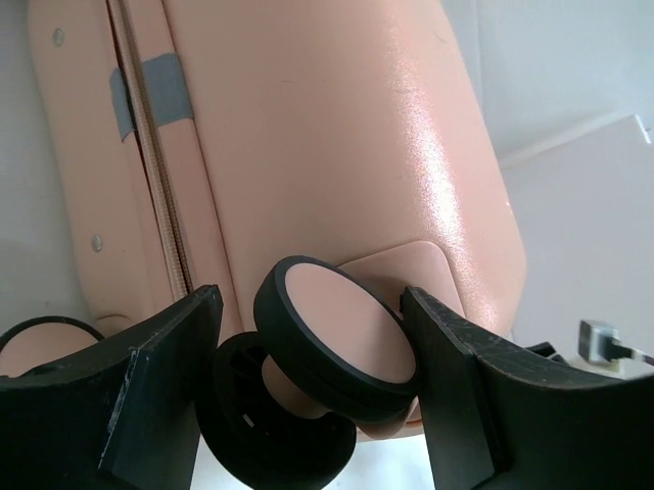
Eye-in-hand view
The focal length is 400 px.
Point (539, 100) is how far from the camera? -> 83.0 centimeters
From the camera's point of view, which is nearer: point (332, 164) or point (52, 285)? -> point (332, 164)
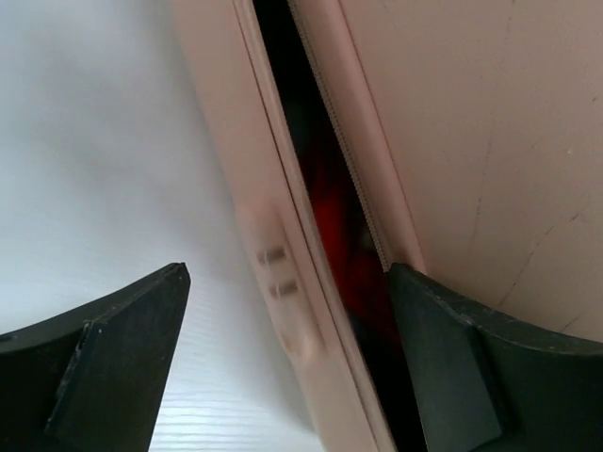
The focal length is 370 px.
Point (457, 339) is how far from the camera? -> 8.8 centimeters
From the camera's point of view, which is nearer: point (90, 100) or point (222, 266)? -> point (90, 100)
